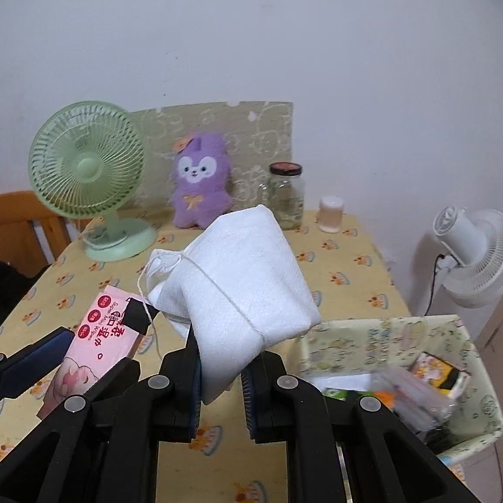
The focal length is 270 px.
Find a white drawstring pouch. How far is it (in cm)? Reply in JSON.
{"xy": [240, 287], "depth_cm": 10.1}
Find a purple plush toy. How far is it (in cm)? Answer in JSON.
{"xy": [198, 181], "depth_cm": 57.4}
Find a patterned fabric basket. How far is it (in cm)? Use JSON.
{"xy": [389, 339], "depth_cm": 23.1}
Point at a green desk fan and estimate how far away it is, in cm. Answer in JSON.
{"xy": [88, 168], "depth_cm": 38.6}
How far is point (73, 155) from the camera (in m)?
0.373
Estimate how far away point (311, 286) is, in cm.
43.0
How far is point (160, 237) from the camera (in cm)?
60.5
